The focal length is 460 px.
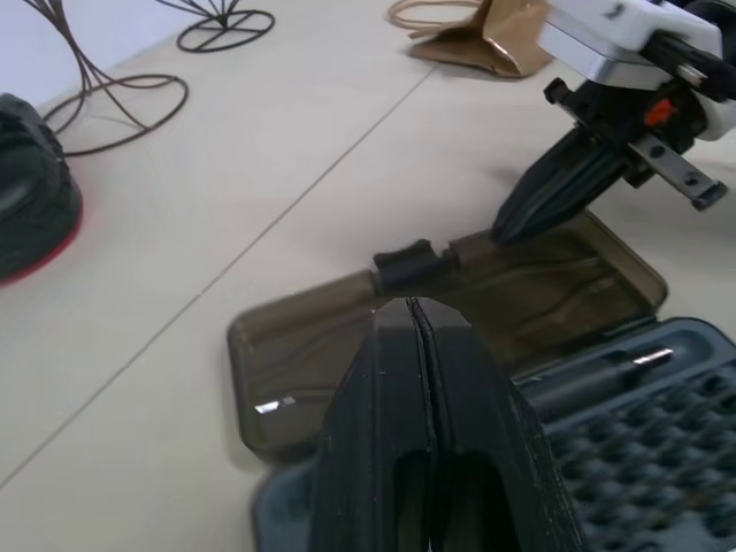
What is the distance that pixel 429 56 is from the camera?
446mm

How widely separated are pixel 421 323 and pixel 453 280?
0.18 m

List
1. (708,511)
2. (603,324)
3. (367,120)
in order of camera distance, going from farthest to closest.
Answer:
(367,120) → (603,324) → (708,511)

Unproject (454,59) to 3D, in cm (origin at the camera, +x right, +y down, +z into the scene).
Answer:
(8.3, -20.8, 42.7)

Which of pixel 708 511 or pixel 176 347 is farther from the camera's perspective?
pixel 176 347

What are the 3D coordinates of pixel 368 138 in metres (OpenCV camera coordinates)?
(0.001, -0.116, 0.375)

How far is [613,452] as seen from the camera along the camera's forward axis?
0.17 m

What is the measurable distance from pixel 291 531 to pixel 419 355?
0.454ft

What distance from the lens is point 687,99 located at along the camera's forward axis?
0.19 metres

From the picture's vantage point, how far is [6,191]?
1.021 feet

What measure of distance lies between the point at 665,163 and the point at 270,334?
20.7 cm

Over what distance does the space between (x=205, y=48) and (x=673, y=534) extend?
0.63m

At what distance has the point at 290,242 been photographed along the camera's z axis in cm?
30.4

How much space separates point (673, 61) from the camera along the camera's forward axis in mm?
156

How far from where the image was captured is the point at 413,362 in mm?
68

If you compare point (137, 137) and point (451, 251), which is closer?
point (451, 251)

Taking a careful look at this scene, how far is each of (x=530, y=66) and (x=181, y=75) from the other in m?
0.38

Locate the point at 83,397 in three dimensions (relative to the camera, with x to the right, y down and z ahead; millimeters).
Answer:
(-153, 64, 241)

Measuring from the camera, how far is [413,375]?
66mm

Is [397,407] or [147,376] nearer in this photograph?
[397,407]

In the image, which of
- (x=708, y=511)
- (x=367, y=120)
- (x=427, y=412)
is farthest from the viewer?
(x=367, y=120)

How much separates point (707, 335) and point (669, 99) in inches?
4.02

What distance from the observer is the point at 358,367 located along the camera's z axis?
0.240 feet
